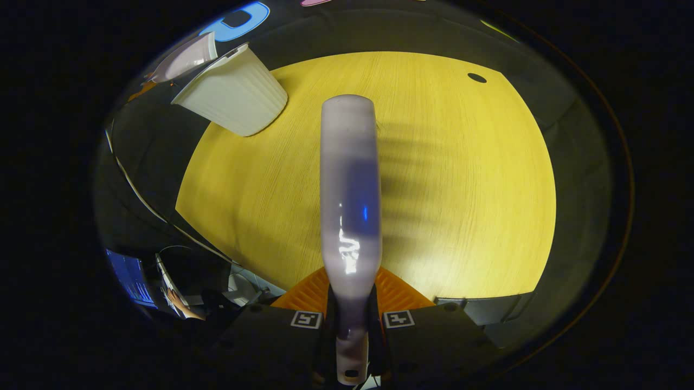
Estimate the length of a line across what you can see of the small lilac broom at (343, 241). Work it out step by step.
Real span ≈ 3.3 cm
Edges: (321, 242), (381, 240)
Span in the image = √((381 − 321)² + (242 − 240)²) = 60 px
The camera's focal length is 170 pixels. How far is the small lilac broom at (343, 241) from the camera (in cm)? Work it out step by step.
Depth = focal length × real span ÷ span in the image = 170 × 3.3 ÷ 60 = 9.3 cm
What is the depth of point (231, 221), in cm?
27.5
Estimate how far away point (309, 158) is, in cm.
25.3
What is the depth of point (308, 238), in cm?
23.0
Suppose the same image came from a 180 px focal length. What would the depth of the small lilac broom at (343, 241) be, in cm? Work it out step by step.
Depth = focal length × real span ÷ span in the image = 180 × 3.3 ÷ 60 = 9.9 cm
